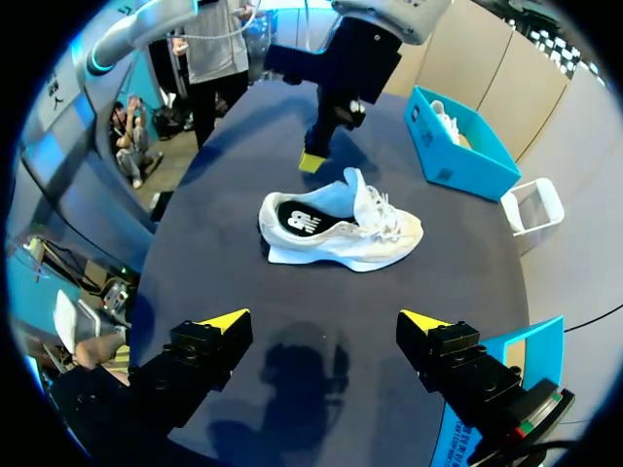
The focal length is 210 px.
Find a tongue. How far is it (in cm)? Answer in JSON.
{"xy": [371, 221], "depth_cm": 27.9}
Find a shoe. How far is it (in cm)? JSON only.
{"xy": [343, 223], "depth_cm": 26.5}
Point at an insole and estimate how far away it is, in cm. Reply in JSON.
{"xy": [302, 219], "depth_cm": 31.3}
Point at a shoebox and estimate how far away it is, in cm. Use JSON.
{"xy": [477, 165], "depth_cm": 39.4}
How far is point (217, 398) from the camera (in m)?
0.231
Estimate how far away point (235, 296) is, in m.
0.318
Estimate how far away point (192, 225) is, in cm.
37.0
